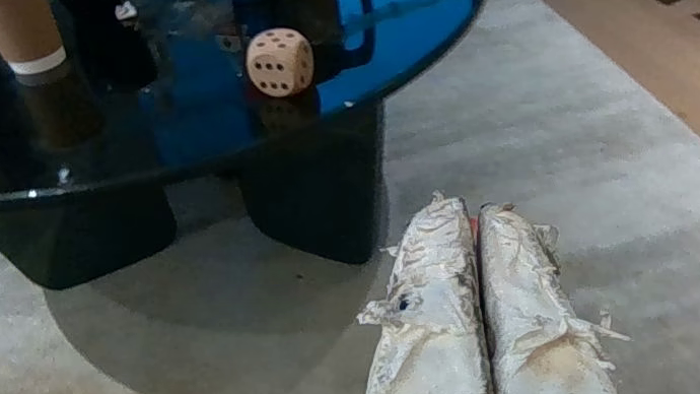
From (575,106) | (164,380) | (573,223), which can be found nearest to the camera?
(164,380)

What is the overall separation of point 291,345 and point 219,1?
47.6cm

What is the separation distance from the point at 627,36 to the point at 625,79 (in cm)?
22.3

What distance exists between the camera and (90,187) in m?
0.593

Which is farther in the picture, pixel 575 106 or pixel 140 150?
pixel 575 106

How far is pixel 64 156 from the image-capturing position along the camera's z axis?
0.638 meters

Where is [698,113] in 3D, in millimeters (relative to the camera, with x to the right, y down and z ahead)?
(728, -177, 1328)

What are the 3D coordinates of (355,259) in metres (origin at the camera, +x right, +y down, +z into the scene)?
(0.009, 0.104, 1.076)

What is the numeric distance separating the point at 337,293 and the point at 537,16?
1.052 meters

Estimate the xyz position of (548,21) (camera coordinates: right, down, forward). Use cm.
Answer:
(50.7, -44.6, 168.5)

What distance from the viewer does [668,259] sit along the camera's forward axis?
0.972m

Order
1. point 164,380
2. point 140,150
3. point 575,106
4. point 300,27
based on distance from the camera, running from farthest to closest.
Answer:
1. point 575,106
2. point 164,380
3. point 300,27
4. point 140,150

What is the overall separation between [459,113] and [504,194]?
11.44 inches

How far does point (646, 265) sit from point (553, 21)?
0.901 metres

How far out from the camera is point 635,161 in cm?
118.9

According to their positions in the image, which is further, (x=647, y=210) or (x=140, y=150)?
(x=647, y=210)

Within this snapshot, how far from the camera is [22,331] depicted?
1057 millimetres

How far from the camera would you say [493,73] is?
4.940 ft

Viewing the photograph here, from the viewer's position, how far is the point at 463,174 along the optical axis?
120.7 centimetres

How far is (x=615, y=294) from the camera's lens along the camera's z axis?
93.4 centimetres

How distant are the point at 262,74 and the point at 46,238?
58.0 cm

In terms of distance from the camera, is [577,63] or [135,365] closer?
[135,365]

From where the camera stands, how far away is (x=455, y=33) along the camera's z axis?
0.743m
